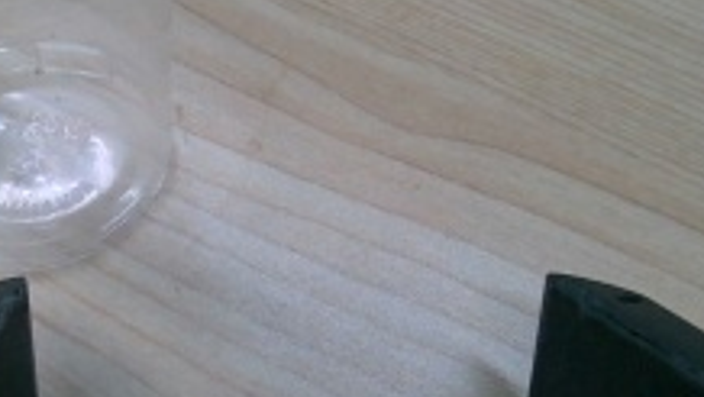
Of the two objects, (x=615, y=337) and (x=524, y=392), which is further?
(x=524, y=392)

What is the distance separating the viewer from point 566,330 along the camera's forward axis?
0.09 m

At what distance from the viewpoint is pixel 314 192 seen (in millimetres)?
126

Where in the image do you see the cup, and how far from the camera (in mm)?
(40, 162), 118 mm

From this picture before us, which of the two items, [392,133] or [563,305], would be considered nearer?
[563,305]

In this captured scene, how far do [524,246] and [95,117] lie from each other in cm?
7.9

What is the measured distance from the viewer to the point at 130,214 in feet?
0.38

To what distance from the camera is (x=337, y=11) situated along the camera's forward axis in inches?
6.05

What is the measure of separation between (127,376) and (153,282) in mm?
17

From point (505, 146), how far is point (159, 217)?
65 mm

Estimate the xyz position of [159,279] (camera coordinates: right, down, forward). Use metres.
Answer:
(-0.031, 0.013, 0.111)

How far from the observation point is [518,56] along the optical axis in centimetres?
15.2

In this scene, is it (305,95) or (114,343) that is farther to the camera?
(305,95)

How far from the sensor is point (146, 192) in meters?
0.12

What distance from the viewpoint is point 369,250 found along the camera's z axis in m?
0.12

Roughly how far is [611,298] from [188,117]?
8.0 centimetres

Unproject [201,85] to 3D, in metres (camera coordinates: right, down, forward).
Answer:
(-0.029, -0.022, 0.137)

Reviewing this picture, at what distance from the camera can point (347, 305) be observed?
114 mm
